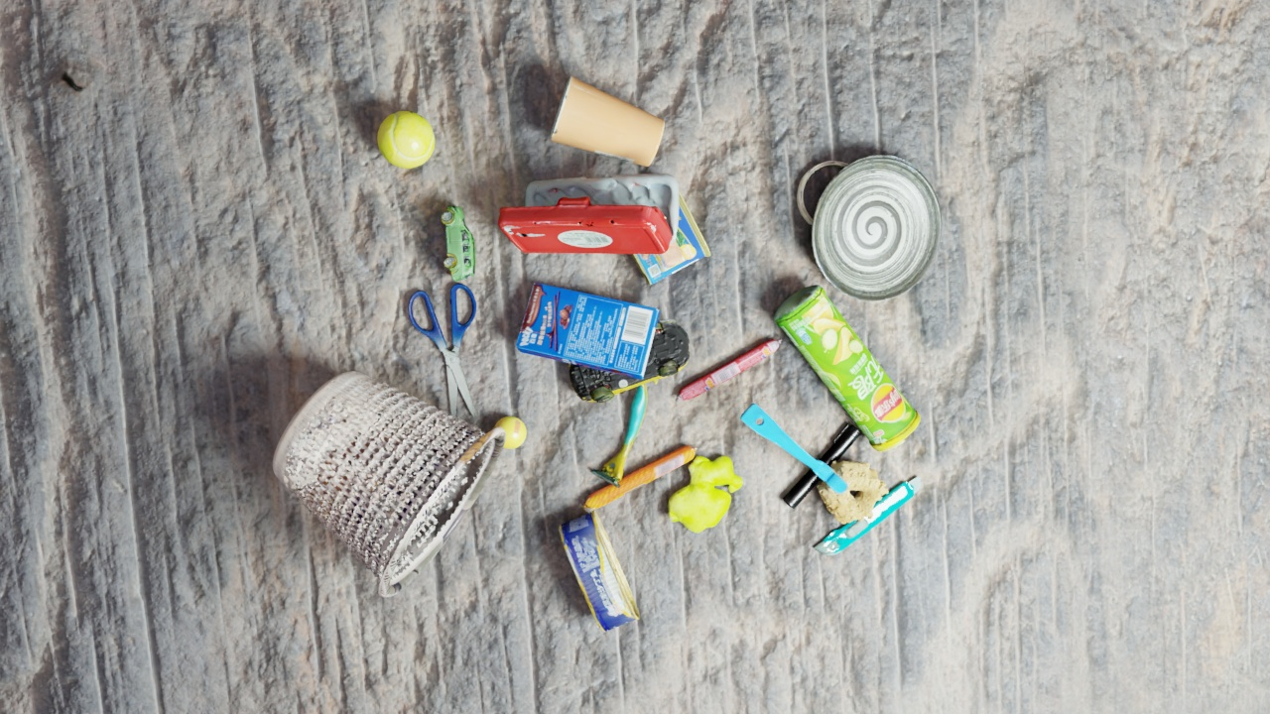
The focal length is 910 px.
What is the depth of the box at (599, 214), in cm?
105.0
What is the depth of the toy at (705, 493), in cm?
115.0
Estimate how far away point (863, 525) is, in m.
1.173
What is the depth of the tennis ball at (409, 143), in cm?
106.0
